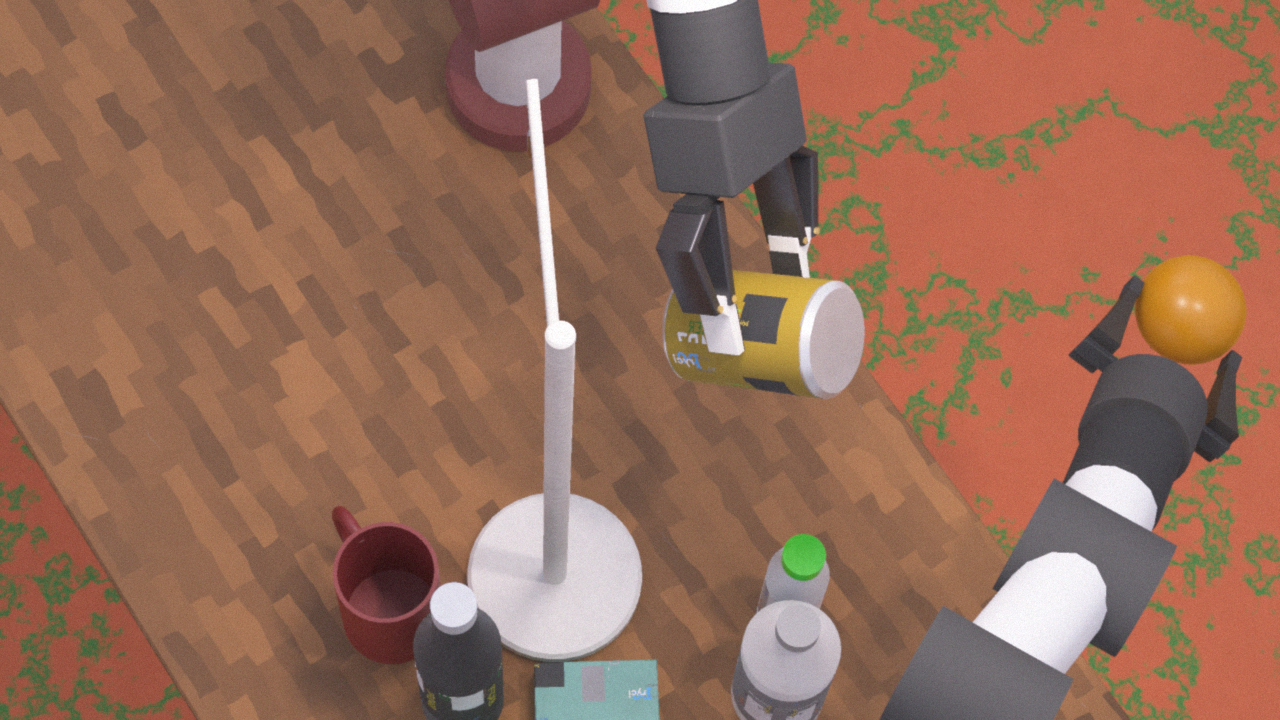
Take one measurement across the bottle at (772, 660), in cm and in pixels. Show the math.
Real size ≈ 6.6 cm
Edge pixels: (740, 652), (833, 676)
Apparent size = √((833 − 740)² + (676 − 652)²) = 96 px
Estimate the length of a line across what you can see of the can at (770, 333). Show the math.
Real size ≈ 12.7 cm
Edge pixels: (662, 322), (863, 343)
Apparent size = √((863 − 662)² + (343 − 322)²) = 202 px
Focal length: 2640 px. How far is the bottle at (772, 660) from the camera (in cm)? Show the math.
Distance = focal length × real size / apparent size = 2640 × 6.6 / 96 = 181.5 cm
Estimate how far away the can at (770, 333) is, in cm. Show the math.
Distance = focal length × real size / apparent size = 2640 × 12.7 / 202 = 166.0 cm
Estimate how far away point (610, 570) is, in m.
1.948
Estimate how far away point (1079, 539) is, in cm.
167.5
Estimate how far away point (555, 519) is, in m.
1.807
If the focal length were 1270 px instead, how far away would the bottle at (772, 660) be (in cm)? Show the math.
Distance = focal length × real size / apparent size = 1270 × 6.6 / 96 = 87.3 cm
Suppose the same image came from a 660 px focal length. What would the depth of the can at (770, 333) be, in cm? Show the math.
Distance = focal length × real size / apparent size = 660 × 12.7 / 202 = 41.5 cm
